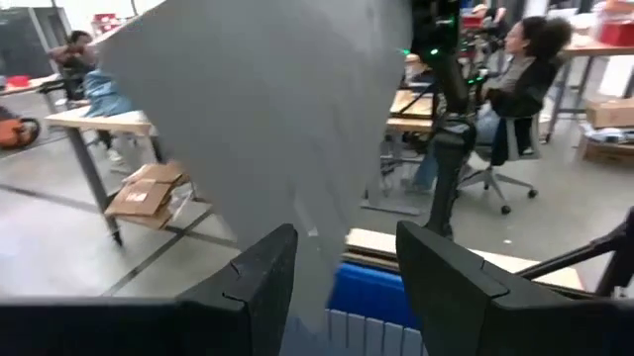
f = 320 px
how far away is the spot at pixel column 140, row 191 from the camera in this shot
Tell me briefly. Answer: Roughly 7.1 feet.
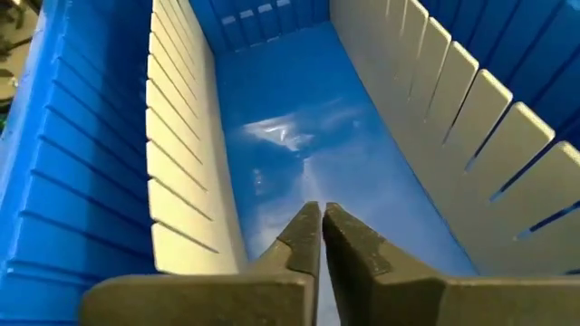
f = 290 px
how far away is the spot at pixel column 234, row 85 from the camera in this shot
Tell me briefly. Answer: Roughly 1.3 feet.
